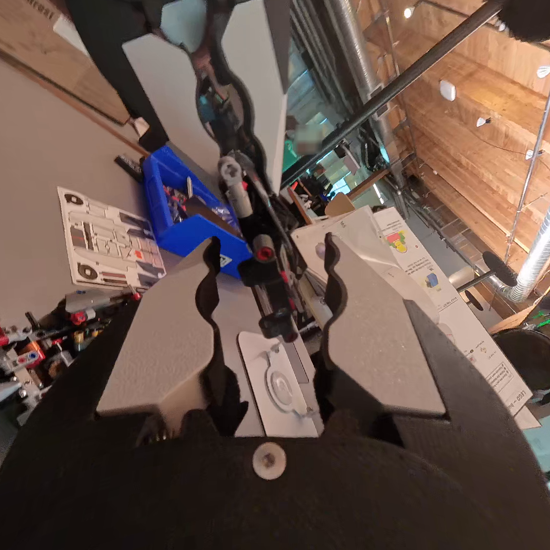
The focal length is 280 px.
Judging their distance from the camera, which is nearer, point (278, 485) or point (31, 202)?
point (278, 485)

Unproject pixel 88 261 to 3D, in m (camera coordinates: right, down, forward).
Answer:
(-0.236, -0.018, 0.356)

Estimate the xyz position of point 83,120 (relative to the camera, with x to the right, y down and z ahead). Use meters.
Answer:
(-0.360, -0.291, 0.518)

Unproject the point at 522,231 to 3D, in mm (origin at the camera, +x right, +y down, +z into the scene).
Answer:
(4232, -755, 4872)

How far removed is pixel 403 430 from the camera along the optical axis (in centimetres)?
6.0

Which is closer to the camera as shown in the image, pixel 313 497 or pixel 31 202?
pixel 313 497

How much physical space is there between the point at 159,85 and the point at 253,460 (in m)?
0.152

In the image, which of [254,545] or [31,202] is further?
[31,202]

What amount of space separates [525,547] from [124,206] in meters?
0.545

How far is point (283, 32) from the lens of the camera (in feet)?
0.440

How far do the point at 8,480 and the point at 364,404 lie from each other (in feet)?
0.228

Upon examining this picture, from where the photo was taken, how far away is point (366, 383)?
0.068 metres

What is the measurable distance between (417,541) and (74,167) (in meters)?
0.550

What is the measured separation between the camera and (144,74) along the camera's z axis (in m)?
0.124

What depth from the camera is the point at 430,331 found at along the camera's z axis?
81mm

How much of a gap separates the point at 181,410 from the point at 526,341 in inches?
49.43

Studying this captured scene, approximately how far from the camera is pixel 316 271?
0.461 metres

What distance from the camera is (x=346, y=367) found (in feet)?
0.233

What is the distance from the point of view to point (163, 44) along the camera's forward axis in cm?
12.1

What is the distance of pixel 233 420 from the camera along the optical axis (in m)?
0.363

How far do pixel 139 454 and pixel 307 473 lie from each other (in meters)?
0.030
